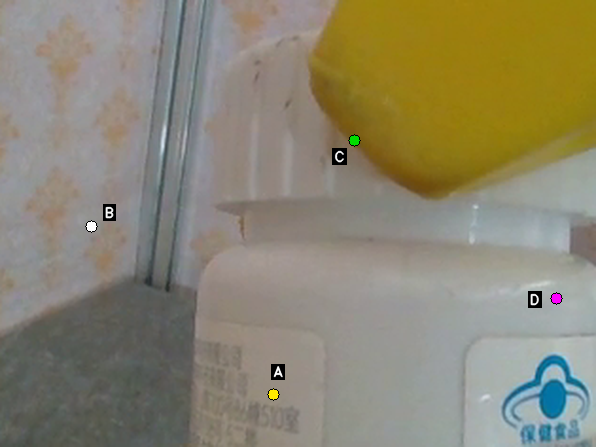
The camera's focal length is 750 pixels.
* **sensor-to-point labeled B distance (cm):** 70.2
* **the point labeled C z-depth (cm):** 6.0
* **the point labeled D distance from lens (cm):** 6.6
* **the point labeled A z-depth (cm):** 6.7
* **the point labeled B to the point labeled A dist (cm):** 66.1
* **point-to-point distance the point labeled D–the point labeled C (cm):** 2.4
